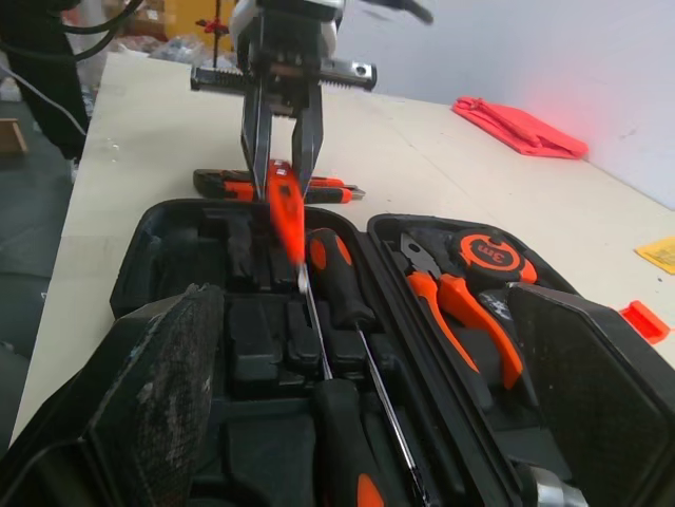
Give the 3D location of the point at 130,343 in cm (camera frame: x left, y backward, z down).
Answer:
(3.2, -6.4, 1.4)

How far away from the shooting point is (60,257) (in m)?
0.25

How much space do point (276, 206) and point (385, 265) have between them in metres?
0.08

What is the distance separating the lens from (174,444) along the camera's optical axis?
0.07 m

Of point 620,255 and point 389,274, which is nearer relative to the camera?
point 389,274

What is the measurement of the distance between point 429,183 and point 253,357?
0.35 metres

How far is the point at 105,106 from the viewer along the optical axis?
44.5 centimetres

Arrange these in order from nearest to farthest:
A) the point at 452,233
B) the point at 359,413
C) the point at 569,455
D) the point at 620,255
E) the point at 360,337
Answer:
the point at 569,455, the point at 359,413, the point at 360,337, the point at 452,233, the point at 620,255

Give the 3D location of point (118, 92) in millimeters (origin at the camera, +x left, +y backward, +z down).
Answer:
(255, -485, -188)

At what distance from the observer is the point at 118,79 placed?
52.3 centimetres

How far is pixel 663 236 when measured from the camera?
20.62 inches

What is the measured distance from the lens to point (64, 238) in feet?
0.87

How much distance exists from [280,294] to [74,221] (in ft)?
0.49

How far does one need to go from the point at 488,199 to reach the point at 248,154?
0.34m

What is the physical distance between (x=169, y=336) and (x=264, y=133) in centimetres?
18.5

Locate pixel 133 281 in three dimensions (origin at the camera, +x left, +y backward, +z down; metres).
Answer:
(0.103, -0.211, 0.014)

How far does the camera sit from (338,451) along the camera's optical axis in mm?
161

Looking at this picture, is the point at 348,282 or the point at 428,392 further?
the point at 348,282

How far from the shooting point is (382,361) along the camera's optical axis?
0.21m

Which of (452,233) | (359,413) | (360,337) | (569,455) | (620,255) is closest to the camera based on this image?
(569,455)

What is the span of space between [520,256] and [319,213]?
156 mm

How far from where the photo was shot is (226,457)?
0.509ft

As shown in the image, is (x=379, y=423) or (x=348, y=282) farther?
(x=348, y=282)
